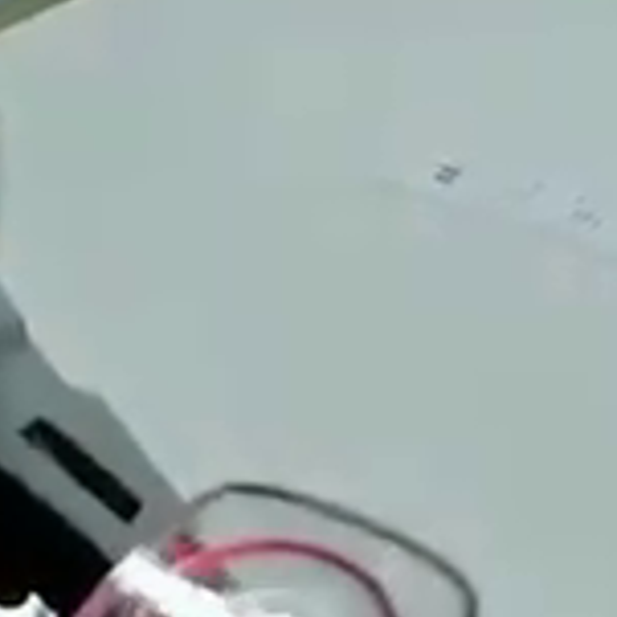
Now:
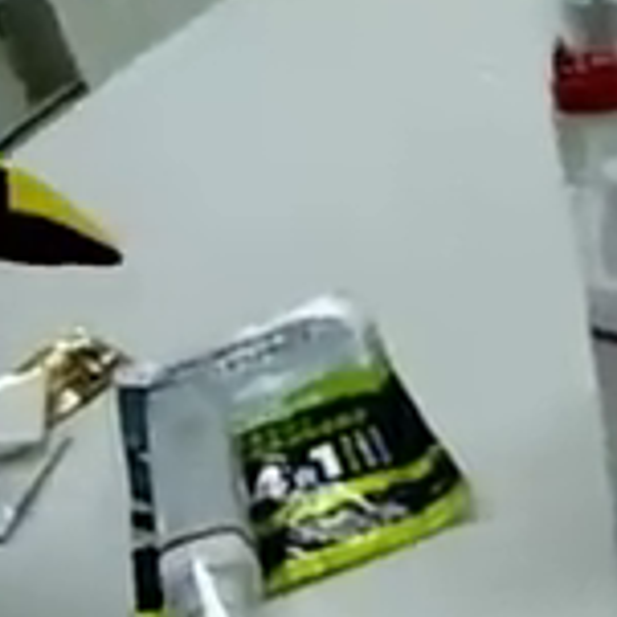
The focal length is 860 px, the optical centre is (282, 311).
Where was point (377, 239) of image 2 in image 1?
[167, 432]
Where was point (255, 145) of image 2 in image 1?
[142, 180]
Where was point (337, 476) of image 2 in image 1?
out of view
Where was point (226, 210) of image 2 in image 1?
[53, 280]
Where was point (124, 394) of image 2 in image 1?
out of view
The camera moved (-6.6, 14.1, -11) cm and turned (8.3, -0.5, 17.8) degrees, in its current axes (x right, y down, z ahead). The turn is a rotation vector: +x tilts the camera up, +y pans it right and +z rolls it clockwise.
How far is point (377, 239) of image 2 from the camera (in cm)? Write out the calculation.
Match in image 1: (167, 432)
Lens distortion: small
Without the rotation = (167, 432) rotated by (-8.3, 0.5, -17.8) degrees = (234, 590)
Parallax in y = 590 − 239 = 351 px
Pixels from centre = 590 − 311 = 279 px
Depth = (focal length × move down − pixels from centre × move ahead) ÷ parallax = (860 × 14.1 − 279 × (-11)) ÷ 351 = (12126 − (-3069)) ÷ 351 = 15195 ÷ 351 = 43.3 cm
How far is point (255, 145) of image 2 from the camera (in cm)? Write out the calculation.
Match in image 1: (142, 180)
Lens distortion: small
Without the rotation = (142, 180) rotated by (-8.3, 0.5, -17.8) degrees = (137, 351)
Parallax in y = 351 − 145 = 206 px
Pixels from centre = 351 − 311 = 40 px
Depth = (focal length × move down − pixels from centre × move ahead) ÷ parallax = (860 × 14.1 − 40 × (-11)) ÷ 206 = (12126 − (-440)) ÷ 206 = 12566 ÷ 206 = 61.0 cm
